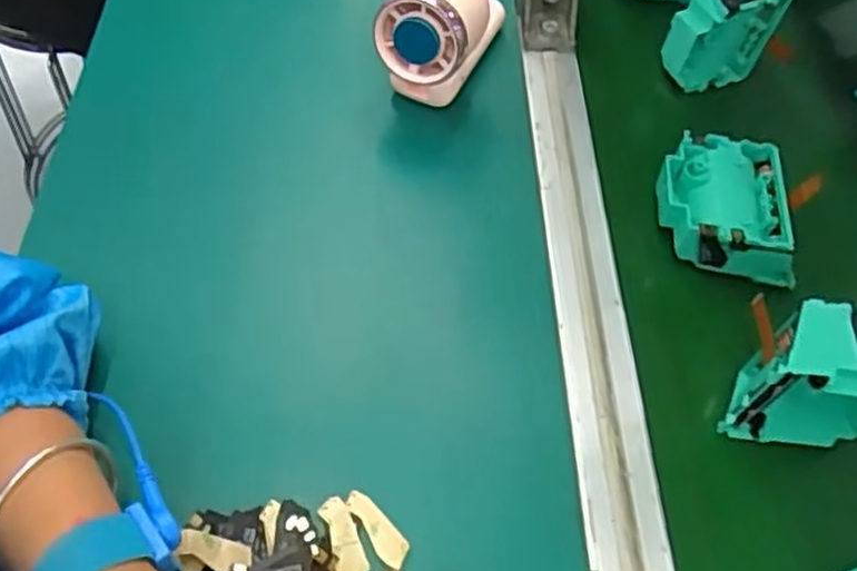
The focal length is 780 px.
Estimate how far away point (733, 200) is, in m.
0.432
